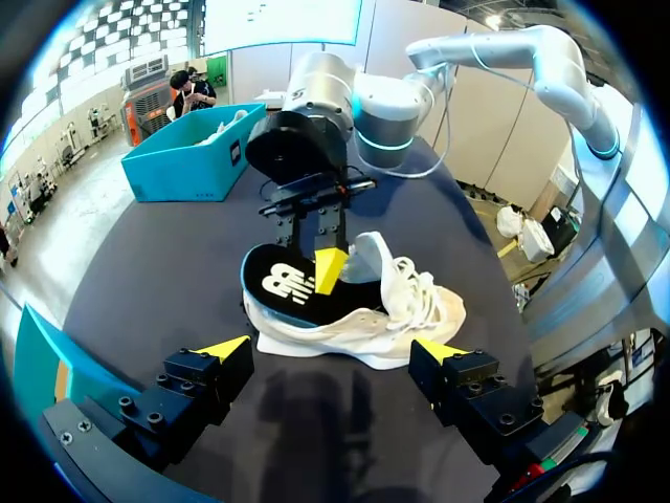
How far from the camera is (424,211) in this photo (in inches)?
19.11

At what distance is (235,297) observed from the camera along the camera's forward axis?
0.989ft

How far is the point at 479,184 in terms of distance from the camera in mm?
2054

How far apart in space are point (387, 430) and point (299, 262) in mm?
230

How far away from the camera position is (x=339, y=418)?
0.213 m

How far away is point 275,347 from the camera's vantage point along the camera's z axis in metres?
0.258

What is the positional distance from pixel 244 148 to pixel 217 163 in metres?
0.145

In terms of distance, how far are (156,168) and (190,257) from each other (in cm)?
24.3

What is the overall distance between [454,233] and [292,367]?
1.410ft

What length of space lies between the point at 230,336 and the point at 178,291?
0.125 metres

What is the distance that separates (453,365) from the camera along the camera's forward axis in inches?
2.73

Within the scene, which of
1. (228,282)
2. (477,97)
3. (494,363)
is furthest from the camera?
(477,97)

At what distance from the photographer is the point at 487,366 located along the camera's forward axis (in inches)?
2.49

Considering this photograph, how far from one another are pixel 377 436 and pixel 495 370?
0.219 m

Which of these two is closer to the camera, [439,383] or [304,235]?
[439,383]

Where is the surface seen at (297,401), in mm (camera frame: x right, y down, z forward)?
(-42, 173, 222)

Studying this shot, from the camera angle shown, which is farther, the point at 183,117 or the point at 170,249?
the point at 183,117

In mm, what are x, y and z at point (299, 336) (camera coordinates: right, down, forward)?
(-32, 77, 202)

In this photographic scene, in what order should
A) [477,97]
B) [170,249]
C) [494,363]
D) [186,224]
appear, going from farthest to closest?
[477,97]
[186,224]
[170,249]
[494,363]

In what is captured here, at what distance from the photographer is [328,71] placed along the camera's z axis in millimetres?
227

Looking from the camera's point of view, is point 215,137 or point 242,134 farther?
point 242,134

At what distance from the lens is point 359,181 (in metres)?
0.195

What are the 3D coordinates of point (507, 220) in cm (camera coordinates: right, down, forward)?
(175.9, -36.7, 170.5)
